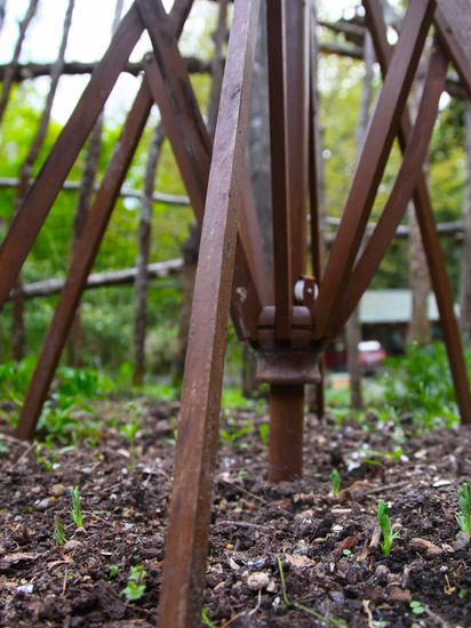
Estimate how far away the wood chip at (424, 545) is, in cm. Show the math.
Edge pixels: (411, 539), (441, 554)
Real size ≈ 2.6 cm
Size in the image = √((441 − 411)² + (554 − 539)²) = 34 px
Focal length ≈ 690 px
Depth = focal length × real size ÷ size in the image = 690 × 2.6 ÷ 34 = 52.8 cm
